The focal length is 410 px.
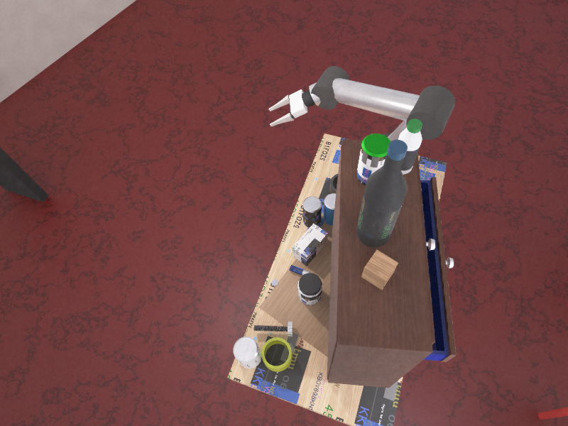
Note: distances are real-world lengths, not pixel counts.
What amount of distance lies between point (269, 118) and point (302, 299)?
165.1 cm

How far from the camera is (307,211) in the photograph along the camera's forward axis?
1426 millimetres

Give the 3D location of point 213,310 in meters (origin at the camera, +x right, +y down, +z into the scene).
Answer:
(-0.357, 0.493, 2.091)

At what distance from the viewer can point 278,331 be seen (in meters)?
1.339

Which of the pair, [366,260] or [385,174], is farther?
[366,260]

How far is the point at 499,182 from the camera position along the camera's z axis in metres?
2.384

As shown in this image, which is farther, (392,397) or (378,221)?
(392,397)

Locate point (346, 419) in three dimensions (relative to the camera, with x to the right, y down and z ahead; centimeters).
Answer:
(18.2, 59.9, 120.2)

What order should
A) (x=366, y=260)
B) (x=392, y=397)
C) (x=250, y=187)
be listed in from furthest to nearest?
(x=250, y=187) → (x=392, y=397) → (x=366, y=260)

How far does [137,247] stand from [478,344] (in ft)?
5.940

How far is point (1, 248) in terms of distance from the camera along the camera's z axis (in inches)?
92.03

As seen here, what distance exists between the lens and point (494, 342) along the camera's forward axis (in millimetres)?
1943

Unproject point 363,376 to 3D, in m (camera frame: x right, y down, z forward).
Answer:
(0.213, 0.437, 1.105)

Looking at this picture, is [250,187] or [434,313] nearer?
[434,313]

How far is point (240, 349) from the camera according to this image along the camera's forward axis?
47.60 inches

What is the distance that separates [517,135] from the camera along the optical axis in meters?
2.546

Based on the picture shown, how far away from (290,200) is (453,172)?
975mm

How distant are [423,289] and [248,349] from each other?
1.896 ft

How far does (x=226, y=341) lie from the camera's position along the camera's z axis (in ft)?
6.599

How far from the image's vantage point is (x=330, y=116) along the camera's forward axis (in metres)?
2.705

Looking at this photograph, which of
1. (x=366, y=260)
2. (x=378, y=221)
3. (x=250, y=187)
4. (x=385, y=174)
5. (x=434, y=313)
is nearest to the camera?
(x=385, y=174)

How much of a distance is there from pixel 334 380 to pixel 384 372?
0.232 m

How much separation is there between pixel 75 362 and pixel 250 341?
124.4 cm
